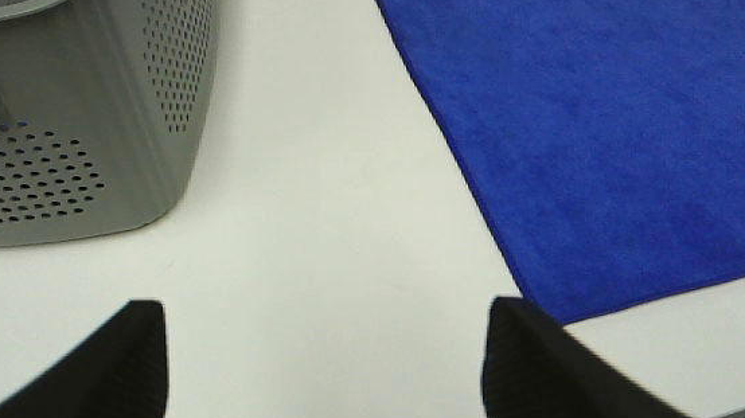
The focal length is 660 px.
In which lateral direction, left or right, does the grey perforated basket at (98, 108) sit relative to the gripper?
Left
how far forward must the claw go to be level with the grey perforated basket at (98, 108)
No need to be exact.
25 cm
